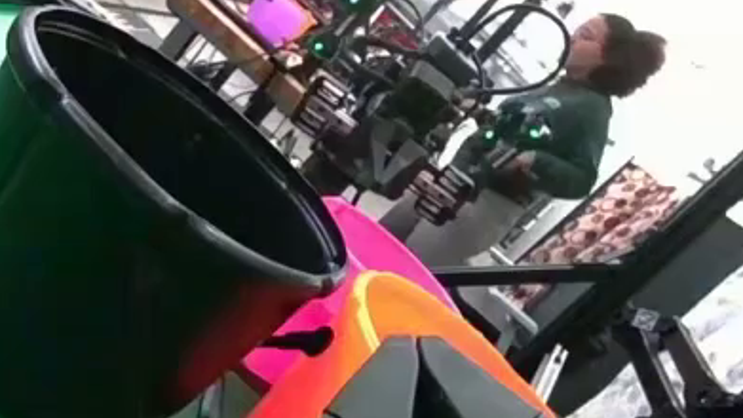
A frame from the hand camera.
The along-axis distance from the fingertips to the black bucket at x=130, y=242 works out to 11 cm.
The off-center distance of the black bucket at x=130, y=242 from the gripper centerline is 9 cm to the left.
